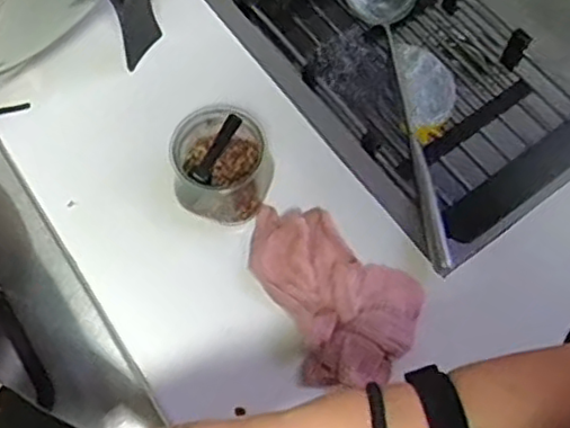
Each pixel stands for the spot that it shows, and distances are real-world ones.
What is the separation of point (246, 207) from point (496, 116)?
1.140 feet

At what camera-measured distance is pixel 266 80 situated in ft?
2.40

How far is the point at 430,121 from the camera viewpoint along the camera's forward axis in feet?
2.62

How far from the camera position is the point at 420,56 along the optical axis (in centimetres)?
83.3

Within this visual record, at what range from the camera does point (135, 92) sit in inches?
29.02

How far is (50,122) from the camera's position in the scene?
2.363 ft

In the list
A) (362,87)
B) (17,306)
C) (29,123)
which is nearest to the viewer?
(17,306)

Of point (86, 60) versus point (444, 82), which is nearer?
point (86, 60)

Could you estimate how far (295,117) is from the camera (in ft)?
2.37

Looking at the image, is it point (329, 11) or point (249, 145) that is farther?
point (329, 11)

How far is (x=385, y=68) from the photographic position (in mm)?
817

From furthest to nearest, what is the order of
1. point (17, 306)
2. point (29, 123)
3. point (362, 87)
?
1. point (362, 87)
2. point (29, 123)
3. point (17, 306)

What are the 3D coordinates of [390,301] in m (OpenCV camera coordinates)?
(0.093, 0.077, 0.636)

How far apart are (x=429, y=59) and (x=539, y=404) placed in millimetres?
517

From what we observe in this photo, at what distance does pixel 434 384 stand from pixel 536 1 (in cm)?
89.3

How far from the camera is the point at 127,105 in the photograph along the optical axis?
2.417 feet

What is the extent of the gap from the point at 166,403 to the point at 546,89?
53.7 cm

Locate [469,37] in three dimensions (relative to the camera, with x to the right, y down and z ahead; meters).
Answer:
(0.222, -0.212, 0.840)

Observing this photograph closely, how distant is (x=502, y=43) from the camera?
81.3cm

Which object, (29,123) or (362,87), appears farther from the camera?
(362,87)

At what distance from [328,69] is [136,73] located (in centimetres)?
21.7

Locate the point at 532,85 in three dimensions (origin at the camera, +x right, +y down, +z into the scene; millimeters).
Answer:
(284, -148, 807)
